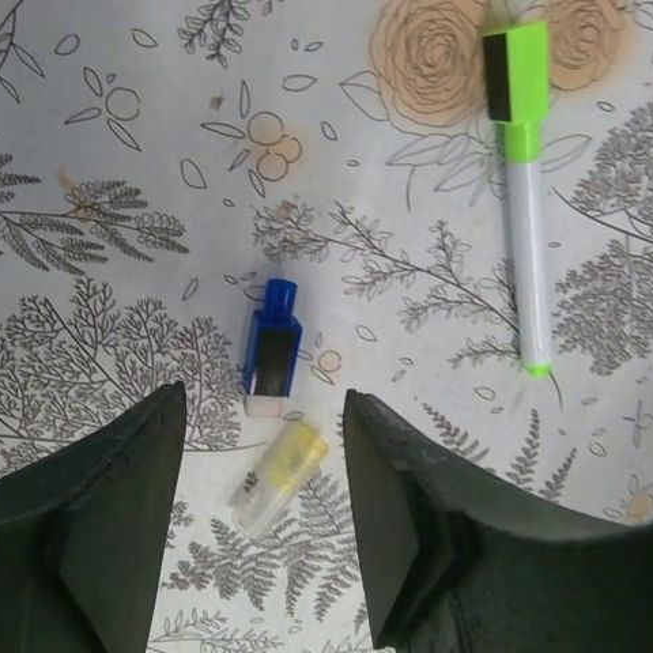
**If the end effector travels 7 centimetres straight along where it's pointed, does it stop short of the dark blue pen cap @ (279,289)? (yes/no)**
no

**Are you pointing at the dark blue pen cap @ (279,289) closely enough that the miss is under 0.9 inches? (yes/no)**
yes

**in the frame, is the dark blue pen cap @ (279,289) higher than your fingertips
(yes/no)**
yes

